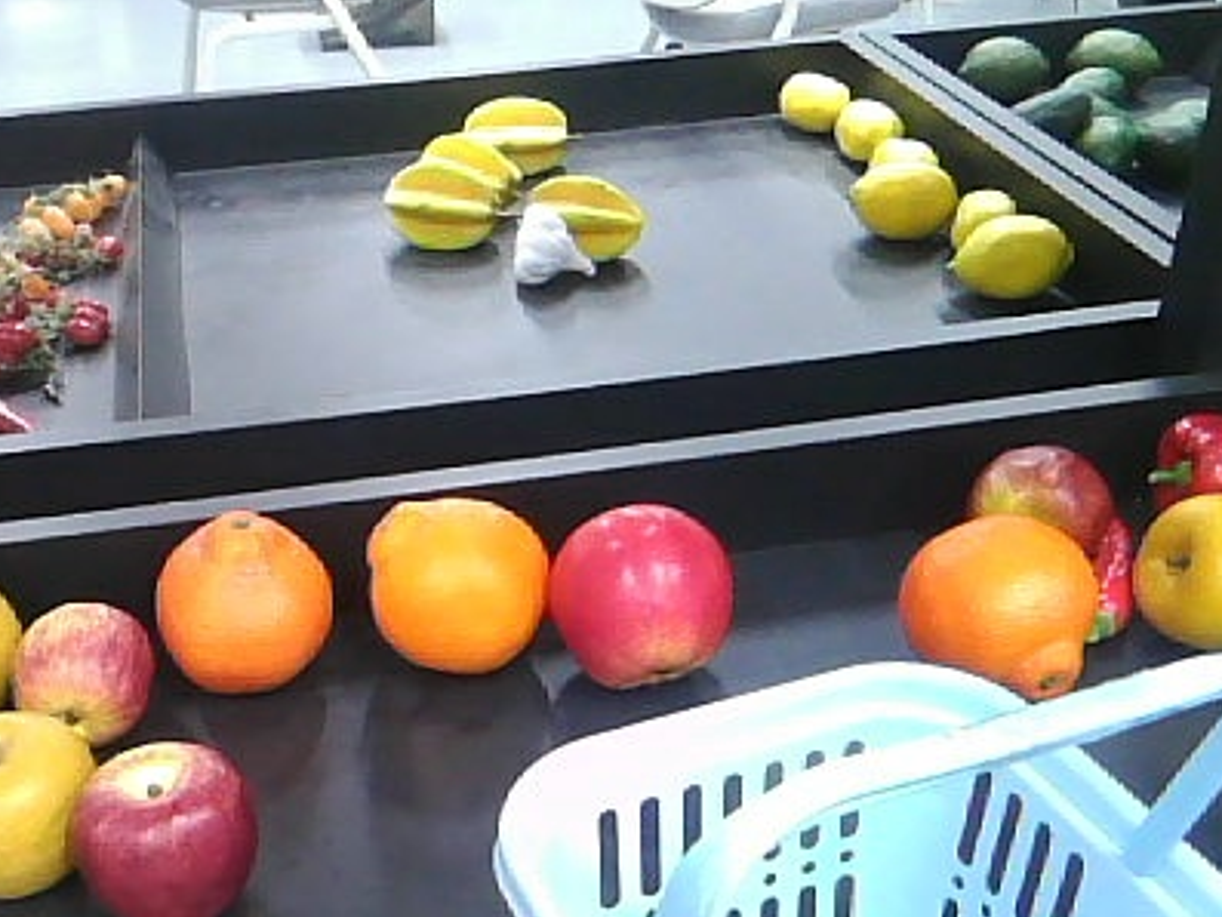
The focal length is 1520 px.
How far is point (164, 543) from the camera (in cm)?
82.3
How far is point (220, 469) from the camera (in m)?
0.916
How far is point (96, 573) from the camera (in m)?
0.828
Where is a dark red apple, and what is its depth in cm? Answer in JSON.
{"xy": [1051, 484], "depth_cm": 82.2}
